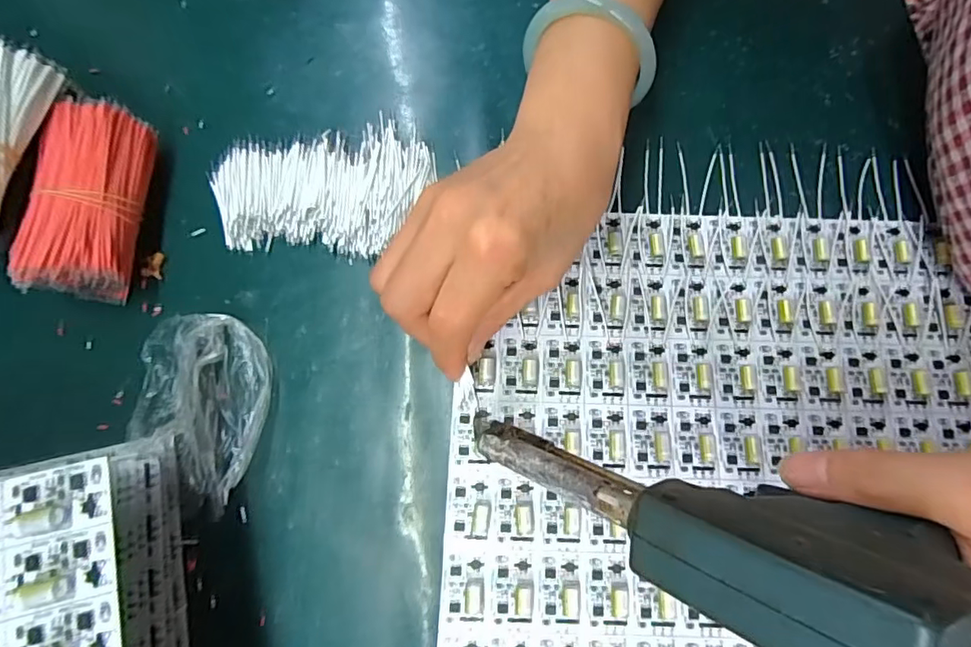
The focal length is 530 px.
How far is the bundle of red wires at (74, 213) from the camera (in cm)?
27.2
